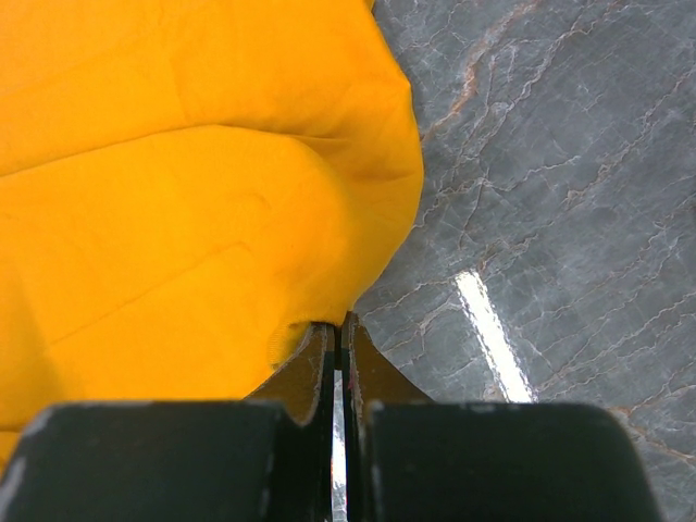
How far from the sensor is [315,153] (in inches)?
10.59

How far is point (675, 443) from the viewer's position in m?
0.250

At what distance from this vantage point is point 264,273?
0.288 m

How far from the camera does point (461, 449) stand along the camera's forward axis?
3.2 cm

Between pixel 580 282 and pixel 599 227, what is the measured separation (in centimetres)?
3.5

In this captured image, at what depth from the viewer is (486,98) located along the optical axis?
26.8cm

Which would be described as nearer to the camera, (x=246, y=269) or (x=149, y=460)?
(x=149, y=460)

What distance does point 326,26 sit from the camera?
0.278m

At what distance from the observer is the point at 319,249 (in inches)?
9.76

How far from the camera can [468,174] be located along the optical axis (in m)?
0.271

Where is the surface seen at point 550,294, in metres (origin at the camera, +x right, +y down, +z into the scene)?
(0.127, 0.020, 0.262)

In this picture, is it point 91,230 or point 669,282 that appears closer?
point 669,282

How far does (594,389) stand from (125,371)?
0.323m

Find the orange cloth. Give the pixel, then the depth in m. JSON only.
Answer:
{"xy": [163, 196], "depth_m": 0.303}

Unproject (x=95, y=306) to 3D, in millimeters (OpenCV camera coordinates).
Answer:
(-191, 34, 321)

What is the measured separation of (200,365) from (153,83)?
0.209 m

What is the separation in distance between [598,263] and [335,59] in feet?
0.688

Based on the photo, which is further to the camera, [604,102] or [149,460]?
[604,102]
